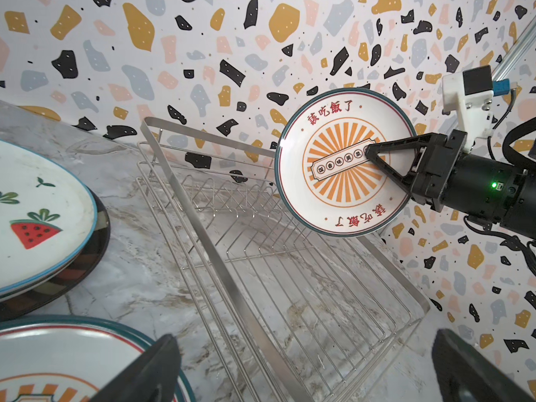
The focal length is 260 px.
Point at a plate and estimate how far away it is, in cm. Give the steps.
Position in the image: (337, 191)
Endpoints: (335, 236), (351, 88)
Apparent span = √((351 − 335)² + (236 − 88)²) = 149 px
Actual span ≈ 17.8 cm
Depth = focal length × actual span ÷ apparent span = 260 × 17.8 ÷ 149 = 31.1 cm
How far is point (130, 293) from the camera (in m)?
0.278
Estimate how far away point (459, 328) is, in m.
0.721
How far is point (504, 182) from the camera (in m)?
0.242
